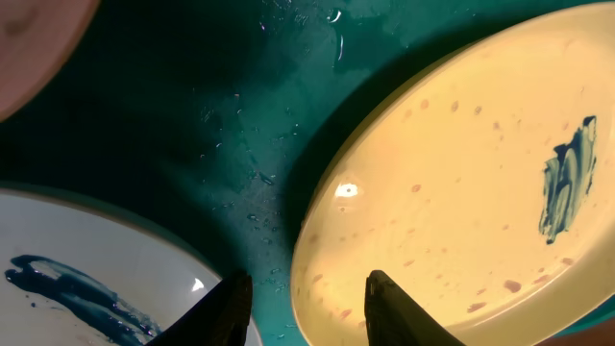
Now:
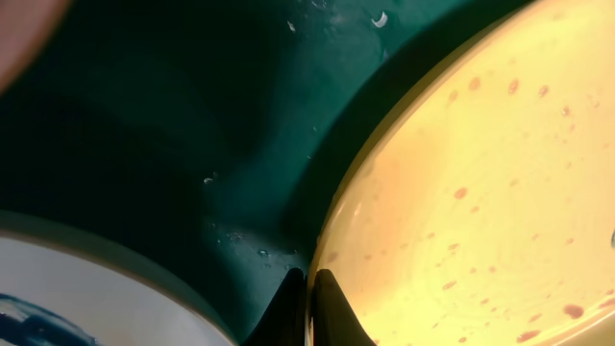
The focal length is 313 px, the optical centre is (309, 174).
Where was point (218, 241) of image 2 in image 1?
[213, 208]
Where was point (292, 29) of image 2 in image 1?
[263, 28]
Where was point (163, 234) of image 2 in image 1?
[167, 203]
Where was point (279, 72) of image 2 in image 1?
[254, 63]
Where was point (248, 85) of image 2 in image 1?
[230, 74]
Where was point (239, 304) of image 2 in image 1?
[235, 263]
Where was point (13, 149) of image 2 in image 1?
[42, 136]
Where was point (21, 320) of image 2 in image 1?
[55, 278]
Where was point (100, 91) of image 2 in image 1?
[109, 85]
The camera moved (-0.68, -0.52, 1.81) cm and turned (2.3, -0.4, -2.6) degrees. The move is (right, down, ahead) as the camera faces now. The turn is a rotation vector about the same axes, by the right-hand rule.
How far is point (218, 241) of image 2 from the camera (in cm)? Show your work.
In image 1: (213, 208)
Lens distortion: small
With the camera's turn undone = (213, 208) rotated by (-2.3, 0.4, 2.6) degrees = (213, 216)
Parallax in y = 216 - 241 = -25 px
Pixels from centre = 216 - 174 = 42 px
Depth = (focal length * move down - pixels from centre * move ahead) / parallax = (313 * (-0.52) - 42 * 1.81) / (-25) = (-162.76 - 76.02) / (-25) = -238.78 / (-25) = 9.6 cm
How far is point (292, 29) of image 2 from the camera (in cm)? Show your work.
In image 1: (263, 28)
Lens distortion: small
With the camera's turn undone = (263, 28) rotated by (-2.3, 0.4, 2.6) degrees = (272, 41)
Parallax in x = 272 - 292 = -20 px
Pixels from centre = 272 - 309 = -37 px
Depth = (focal length * move right - pixels from centre * move ahead) / parallax = (313 * (-0.68) - (-37) * 1.81) / (-20) = (-212.84 - (-66.97)) / (-20) = -145.87 / (-20) = 7.3 cm
